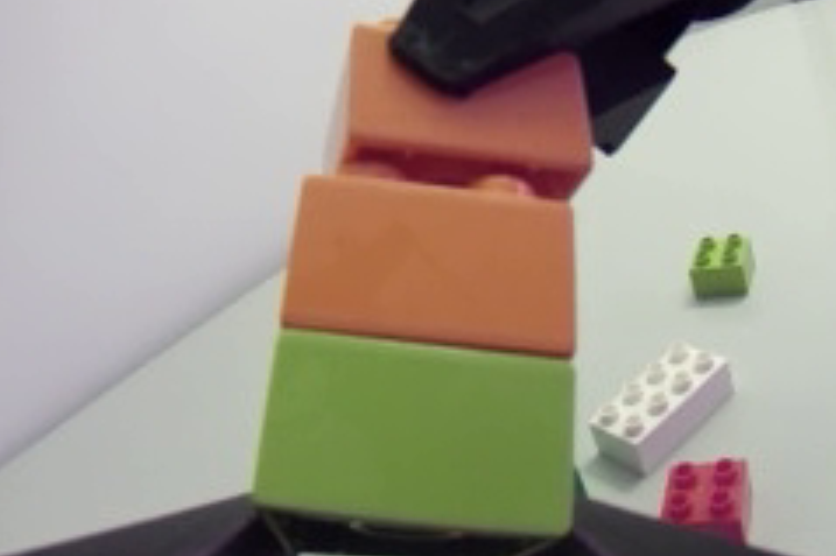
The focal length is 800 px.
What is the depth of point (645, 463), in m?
0.323
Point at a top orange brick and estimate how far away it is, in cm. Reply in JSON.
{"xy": [466, 110], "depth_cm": 9.7}
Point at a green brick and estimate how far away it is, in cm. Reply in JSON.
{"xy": [418, 435], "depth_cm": 8.1}
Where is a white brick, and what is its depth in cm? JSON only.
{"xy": [652, 400], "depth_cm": 33.1}
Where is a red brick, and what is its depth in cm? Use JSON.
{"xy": [701, 498], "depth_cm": 27.4}
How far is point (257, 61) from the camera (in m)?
0.717
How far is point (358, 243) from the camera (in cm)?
8.9
